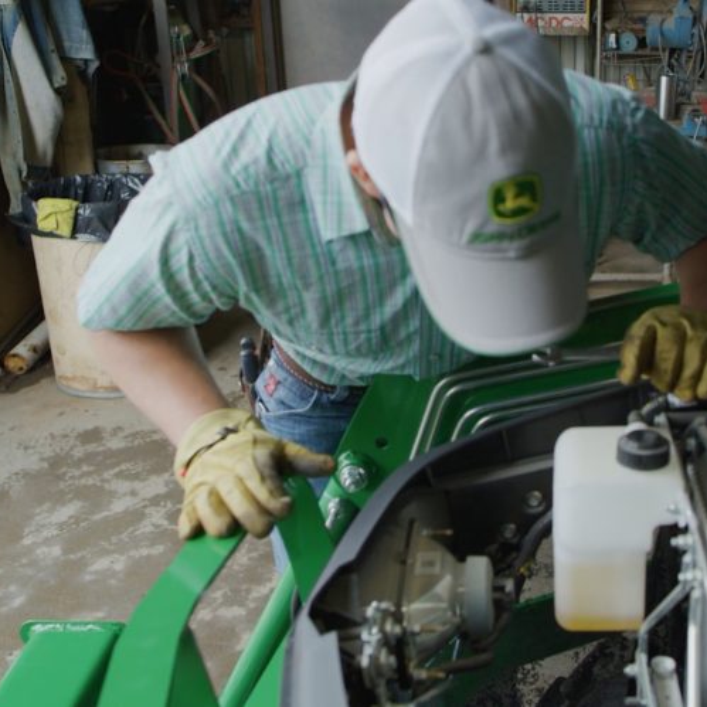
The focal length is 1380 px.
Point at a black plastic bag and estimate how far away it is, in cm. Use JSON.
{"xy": [89, 199], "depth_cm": 340.9}
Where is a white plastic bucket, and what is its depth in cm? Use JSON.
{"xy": [65, 318], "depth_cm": 335.9}
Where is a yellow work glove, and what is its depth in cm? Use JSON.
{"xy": [237, 473], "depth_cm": 164.8}
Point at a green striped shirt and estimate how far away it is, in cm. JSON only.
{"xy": [327, 254], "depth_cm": 175.3}
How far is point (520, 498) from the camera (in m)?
1.730
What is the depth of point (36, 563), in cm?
273.2
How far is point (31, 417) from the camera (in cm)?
333.9
